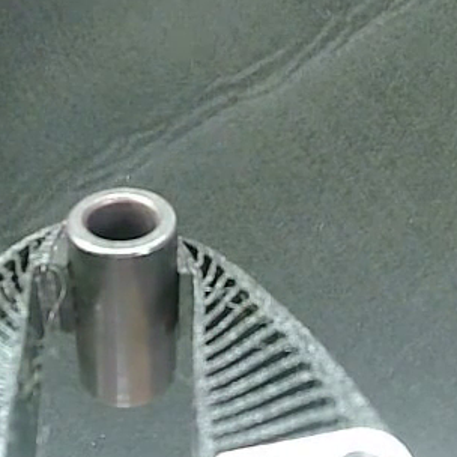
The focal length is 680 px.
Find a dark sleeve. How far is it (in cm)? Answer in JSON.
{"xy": [124, 311], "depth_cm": 11.8}
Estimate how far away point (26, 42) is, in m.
0.34
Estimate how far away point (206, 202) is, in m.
0.33
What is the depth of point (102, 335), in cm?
12.2
